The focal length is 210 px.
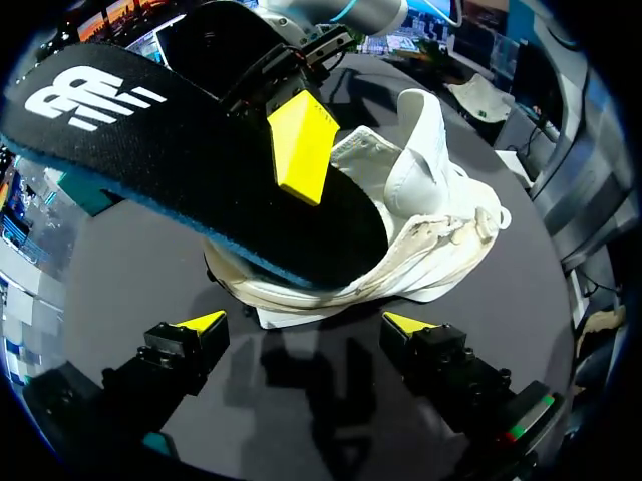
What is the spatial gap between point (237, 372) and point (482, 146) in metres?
0.519

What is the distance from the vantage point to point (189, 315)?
0.190m

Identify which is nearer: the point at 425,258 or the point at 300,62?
the point at 300,62

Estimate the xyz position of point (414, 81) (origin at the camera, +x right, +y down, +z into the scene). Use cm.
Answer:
(29.0, -45.7, 43.4)

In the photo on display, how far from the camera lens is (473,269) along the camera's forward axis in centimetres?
18.8

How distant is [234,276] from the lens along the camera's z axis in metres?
0.110

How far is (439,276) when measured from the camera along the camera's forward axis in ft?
0.459

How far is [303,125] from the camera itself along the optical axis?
71 millimetres

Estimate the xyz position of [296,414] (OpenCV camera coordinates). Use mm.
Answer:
(-16, 156, 142)

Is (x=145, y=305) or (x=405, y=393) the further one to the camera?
(x=145, y=305)

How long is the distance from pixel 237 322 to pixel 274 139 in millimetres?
173

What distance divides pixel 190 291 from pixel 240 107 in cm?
19.2

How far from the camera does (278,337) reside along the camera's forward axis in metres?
0.178

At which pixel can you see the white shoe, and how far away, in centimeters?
(427, 225), 10.4 centimeters

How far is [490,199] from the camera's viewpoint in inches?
5.94

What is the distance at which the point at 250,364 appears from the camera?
16.6 centimetres

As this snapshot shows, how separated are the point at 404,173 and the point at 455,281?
12.8 centimetres

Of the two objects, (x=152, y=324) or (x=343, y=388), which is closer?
(x=343, y=388)
